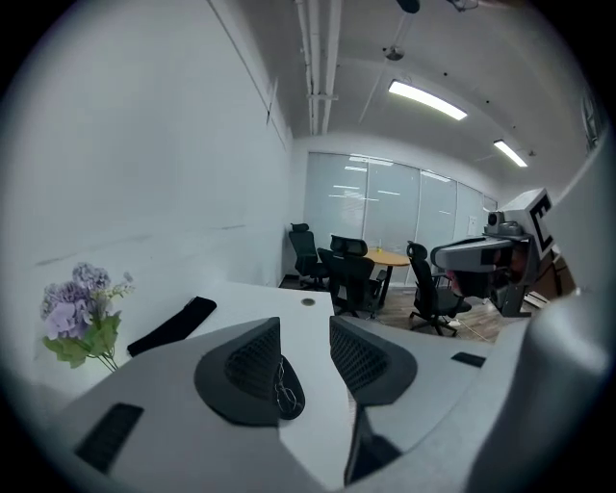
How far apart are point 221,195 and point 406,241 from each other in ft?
9.405

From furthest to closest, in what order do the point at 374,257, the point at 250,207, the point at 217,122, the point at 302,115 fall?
the point at 302,115 → the point at 374,257 → the point at 250,207 → the point at 217,122

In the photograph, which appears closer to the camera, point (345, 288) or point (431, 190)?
point (345, 288)

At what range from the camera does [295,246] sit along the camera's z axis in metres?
2.122

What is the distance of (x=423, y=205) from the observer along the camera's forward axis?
7.390 ft

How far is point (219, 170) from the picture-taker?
60.4cm

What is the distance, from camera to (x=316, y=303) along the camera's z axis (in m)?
0.625

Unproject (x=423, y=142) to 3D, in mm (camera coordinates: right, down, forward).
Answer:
(2314, -2055, 2027)

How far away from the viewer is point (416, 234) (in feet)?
7.712

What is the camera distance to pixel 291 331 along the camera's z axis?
445 millimetres

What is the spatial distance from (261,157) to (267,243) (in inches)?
32.05

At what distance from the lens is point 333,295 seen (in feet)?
4.589

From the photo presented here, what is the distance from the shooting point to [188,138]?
36.7 cm

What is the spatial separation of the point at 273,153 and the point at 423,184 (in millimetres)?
2704

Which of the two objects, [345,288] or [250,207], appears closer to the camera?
[250,207]

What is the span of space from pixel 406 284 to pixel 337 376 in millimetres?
2984

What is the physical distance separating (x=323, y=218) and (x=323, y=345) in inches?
86.54

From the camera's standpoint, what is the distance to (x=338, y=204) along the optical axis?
237.8cm

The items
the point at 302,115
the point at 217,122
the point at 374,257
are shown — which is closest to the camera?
the point at 217,122

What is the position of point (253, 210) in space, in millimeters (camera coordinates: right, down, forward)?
(-416, -276, 1075)

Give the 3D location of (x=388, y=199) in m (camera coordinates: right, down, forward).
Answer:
(1.433, -0.809, 2.294)

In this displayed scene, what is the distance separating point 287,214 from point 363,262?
5.587 feet

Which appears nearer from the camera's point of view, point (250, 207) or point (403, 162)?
point (250, 207)
